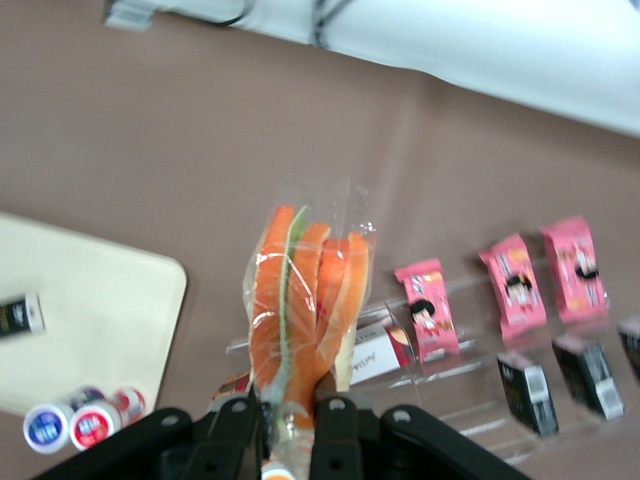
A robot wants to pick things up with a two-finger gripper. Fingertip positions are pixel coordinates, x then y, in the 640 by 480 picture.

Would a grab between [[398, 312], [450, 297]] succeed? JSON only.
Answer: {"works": true}

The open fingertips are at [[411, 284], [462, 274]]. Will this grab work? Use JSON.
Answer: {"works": false, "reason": "finger_hits_object"}

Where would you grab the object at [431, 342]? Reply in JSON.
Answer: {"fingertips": [[400, 315], [450, 302]]}

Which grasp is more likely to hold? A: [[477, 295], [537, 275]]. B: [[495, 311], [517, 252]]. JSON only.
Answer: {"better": "A", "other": "too_narrow"}

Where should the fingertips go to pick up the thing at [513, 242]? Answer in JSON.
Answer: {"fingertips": [[477, 293], [537, 279]]}

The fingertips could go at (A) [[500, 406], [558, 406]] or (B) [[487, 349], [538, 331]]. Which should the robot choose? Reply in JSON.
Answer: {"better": "A", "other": "misses"}

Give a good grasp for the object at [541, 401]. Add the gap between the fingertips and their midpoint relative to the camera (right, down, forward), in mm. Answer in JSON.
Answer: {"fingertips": [[494, 401], [558, 386]], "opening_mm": 72, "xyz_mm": [224, 170, 424]}

